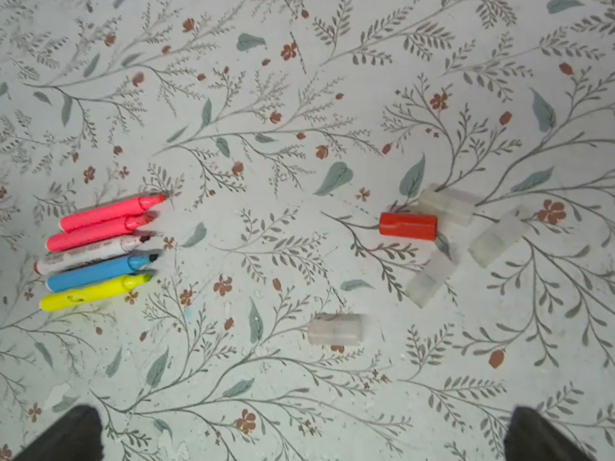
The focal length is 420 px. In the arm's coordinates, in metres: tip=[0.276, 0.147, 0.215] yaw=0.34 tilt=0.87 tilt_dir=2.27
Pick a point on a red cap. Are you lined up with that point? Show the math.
Red cap: at (408, 227)
Going straight down, the gripper lands at: (420, 376)
Offset right in the image ≈ 0.002 m
Offset up in the image ≈ 0.089 m
Image right, in the arm's axes = (cos(yaw), sin(yaw)) = (cos(0.34), sin(0.34)) = (0.943, 0.333)
Image up, in the arm's axes = (-sin(yaw), cos(yaw)) = (-0.333, 0.943)
Move = offset right × image right + offset up × image up = 0.002 × (0.943, 0.333) + 0.089 × (-0.333, 0.943) = (-0.028, 0.085) m
New position = tip + move = (0.276, 0.147) + (-0.028, 0.085) = (0.248, 0.232) m
Distance to move = √((-0.028)² + 0.085²) = 0.089 m
Lined up (within 0.02 m)? 0.089 ≥ 0.02, so no
